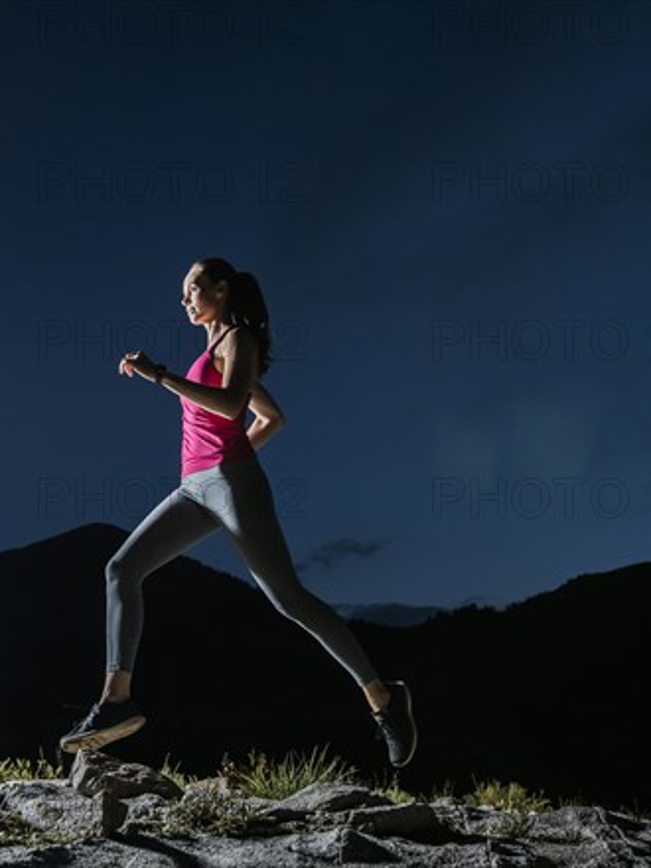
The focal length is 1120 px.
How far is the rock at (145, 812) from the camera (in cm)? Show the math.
Edges: (122, 802), (174, 802)
True span ≈ 26.3 cm
Span in the image = 174 - 122 = 52 px
Distance = focal length × true span / span in the image = 1120 × 26.3 / 52 = 566.5 cm
